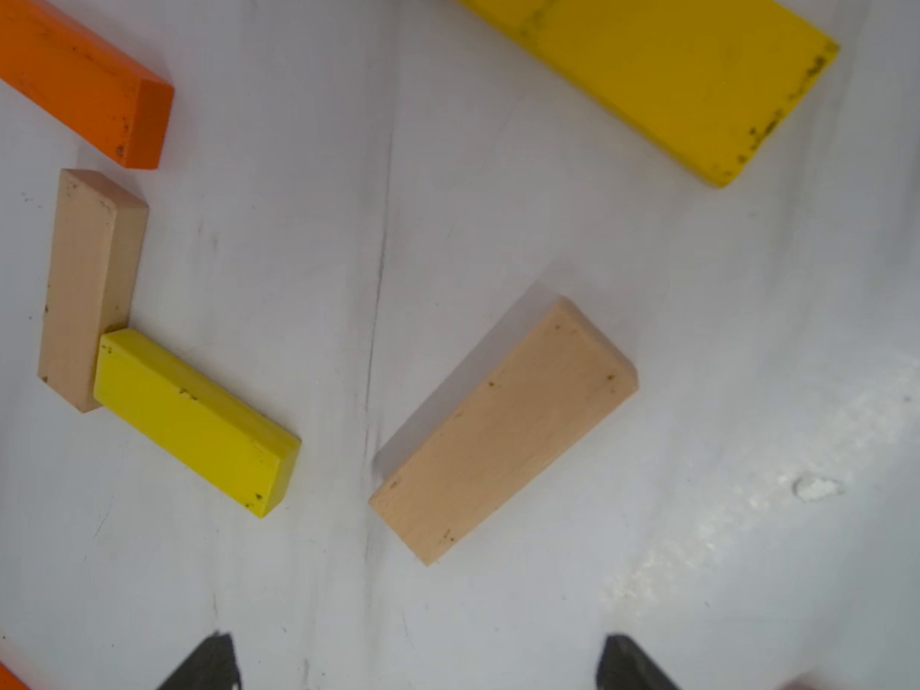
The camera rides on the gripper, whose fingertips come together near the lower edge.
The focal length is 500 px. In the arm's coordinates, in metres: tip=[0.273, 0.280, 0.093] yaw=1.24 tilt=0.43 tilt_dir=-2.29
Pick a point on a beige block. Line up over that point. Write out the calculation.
Beige block: pixel (505, 429)
Going straight down, the gripper lands at: (503, 497)
Error right in the picture ≈ -0.001 m
Error up in the picture ≈ 0.021 m
Picture right, in the arm's axes = (cos(yaw), sin(yaw)) = (cos(1.24), sin(1.24)) = (0.325, 0.946)
Picture up, in the arm's axes = (-sin(yaw), cos(yaw)) = (-0.946, 0.325)
Move = error right × picture right + error up × picture up = -0.001 × (0.325, 0.946) + 0.021 × (-0.946, 0.325) = (-0.020, 0.006) m
New position = tip + move = (0.273, 0.280) + (-0.020, 0.006) = (0.253, 0.286) m
Distance to move = √((-0.020)² + 0.006²) = 0.021 m
Lined up to begin with (within 0.02 m)? 0.021 ≥ 0.02, so no
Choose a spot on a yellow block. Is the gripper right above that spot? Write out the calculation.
Yellow block: pixel (194, 418)
Going straight down, the gripper lands at: (503, 497)
Error right in the picture ≈ -0.120 m
Error up in the picture ≈ 0.007 m
Picture right, in the arm's axes = (cos(yaw), sin(yaw)) = (cos(1.24), sin(1.24)) = (0.325, 0.946)
Picture up, in the arm's axes = (-sin(yaw), cos(yaw)) = (-0.946, 0.325)
Move = error right × picture right + error up × picture up = -0.120 × (0.325, 0.946) + 0.007 × (-0.946, 0.325) = (-0.046, -0.111) m
New position = tip + move = (0.273, 0.280) + (-0.046, -0.111) = (0.227, 0.169) m
Distance to move = √((-0.046)² + (-0.111)²) = 0.120 m
Lined up (within 0.02 m)? 0.120 ≥ 0.02, so no
